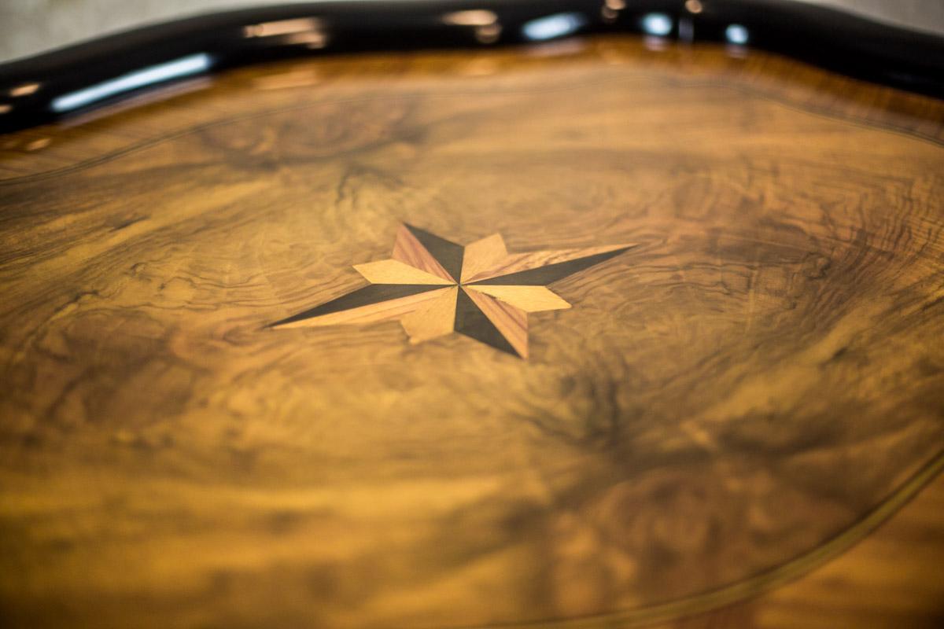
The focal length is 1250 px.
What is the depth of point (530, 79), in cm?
63.1
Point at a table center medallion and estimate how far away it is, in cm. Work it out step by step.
Location: (457, 289)
Opposite edges: (270, 326), (632, 244)
Size in pixels = √((632 − 270)² + (326 − 244)²) = 371 px
Real size ≈ 14.0 cm
Distance from the camera = focal length × real size ÷ size in pixels = 1250 × 14.0 ÷ 371 = 47.2 cm
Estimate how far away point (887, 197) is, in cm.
51.3
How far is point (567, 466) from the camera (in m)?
0.394
